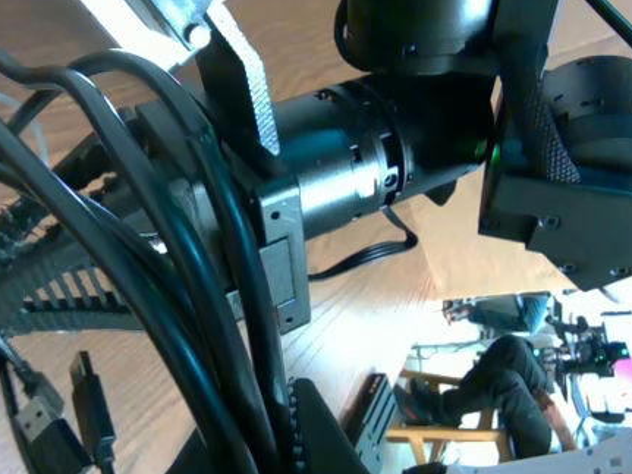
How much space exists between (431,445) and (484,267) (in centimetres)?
133.1

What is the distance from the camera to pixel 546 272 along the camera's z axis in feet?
3.041

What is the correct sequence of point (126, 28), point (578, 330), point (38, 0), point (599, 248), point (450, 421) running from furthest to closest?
point (578, 330), point (450, 421), point (38, 0), point (599, 248), point (126, 28)

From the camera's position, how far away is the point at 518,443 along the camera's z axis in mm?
1898

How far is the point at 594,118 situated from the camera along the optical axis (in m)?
0.181

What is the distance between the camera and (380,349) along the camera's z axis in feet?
2.485

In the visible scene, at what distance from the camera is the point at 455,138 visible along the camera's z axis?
19.7 cm

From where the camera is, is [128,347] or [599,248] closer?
[599,248]

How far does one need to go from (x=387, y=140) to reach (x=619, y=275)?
98 millimetres

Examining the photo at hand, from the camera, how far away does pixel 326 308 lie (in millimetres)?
635

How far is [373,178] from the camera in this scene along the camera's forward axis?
18.3cm

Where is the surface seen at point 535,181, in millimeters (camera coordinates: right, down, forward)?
(75, -19, 170)

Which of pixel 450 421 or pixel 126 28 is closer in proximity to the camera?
pixel 126 28

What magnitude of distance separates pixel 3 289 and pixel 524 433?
2.097 meters

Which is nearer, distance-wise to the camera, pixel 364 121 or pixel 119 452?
pixel 364 121

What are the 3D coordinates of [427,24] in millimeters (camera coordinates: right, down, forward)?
(36, -70, 160)

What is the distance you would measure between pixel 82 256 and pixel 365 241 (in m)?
0.659

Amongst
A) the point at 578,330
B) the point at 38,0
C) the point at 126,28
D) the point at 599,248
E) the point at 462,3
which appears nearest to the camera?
the point at 126,28

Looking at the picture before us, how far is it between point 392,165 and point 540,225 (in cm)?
5.7

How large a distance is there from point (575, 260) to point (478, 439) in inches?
79.23

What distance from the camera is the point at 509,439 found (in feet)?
6.244

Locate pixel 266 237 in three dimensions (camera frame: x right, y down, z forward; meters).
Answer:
(-0.015, 0.000, 0.143)

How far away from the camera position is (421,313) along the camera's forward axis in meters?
0.944
